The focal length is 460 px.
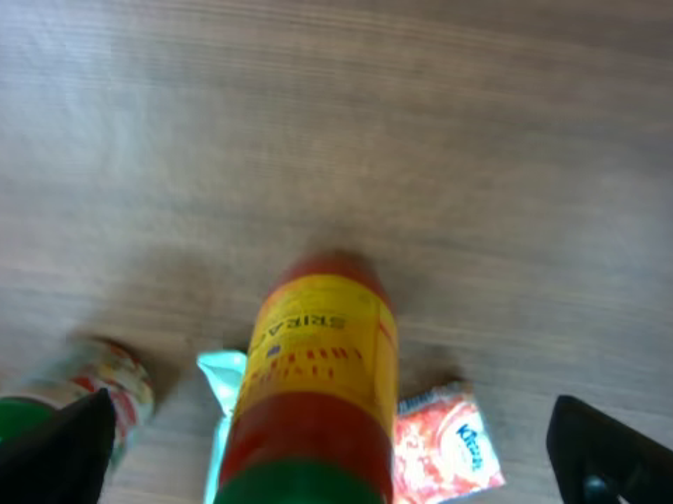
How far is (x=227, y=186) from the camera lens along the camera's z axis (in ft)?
0.741

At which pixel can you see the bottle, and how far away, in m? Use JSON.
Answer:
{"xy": [313, 385], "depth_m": 0.124}

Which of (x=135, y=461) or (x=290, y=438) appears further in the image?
(x=135, y=461)

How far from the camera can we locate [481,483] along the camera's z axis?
9.25 inches

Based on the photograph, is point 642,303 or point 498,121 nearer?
point 498,121

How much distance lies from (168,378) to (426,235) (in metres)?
0.163

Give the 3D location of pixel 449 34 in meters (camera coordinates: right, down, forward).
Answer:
(0.051, -0.098, 0.204)

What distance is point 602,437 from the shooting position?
7.7cm

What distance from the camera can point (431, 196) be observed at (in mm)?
224

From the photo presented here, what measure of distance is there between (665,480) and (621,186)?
7.55 inches

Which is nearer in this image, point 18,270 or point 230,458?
point 230,458

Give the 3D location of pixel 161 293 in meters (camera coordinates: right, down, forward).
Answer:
(-0.093, 0.022, 0.242)

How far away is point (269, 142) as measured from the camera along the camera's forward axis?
0.220m

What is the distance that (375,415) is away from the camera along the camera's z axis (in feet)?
0.408

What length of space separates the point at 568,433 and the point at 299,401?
0.063 metres

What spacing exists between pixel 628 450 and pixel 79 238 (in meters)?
0.247

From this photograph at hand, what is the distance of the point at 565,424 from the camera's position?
8.9cm

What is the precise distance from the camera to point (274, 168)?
223 mm
